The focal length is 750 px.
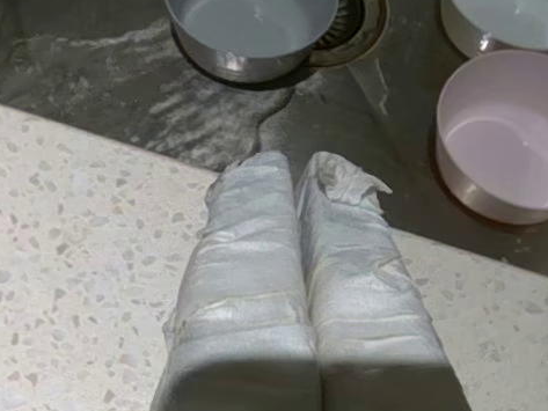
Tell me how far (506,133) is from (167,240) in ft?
1.172

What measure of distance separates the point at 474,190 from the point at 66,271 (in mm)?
315

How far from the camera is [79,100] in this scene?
510 millimetres

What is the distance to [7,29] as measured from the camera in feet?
1.735

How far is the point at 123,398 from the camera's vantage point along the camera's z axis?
0.210 meters

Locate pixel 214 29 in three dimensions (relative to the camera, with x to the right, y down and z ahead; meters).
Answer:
(-0.044, -0.127, 0.544)

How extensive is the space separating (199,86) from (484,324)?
342mm

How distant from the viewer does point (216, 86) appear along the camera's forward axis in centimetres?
53.0

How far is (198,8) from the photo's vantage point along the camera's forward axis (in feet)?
1.794

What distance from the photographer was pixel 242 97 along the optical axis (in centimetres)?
52.9

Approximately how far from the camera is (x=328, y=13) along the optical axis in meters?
0.538

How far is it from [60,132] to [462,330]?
14.2 centimetres

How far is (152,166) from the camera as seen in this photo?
241mm

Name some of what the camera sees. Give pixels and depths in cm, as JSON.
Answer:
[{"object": "strainer drain", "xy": [350, 6], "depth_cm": 57.8}]

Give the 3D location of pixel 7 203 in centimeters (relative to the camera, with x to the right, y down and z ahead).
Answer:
(-8.4, -0.1, 22.9)
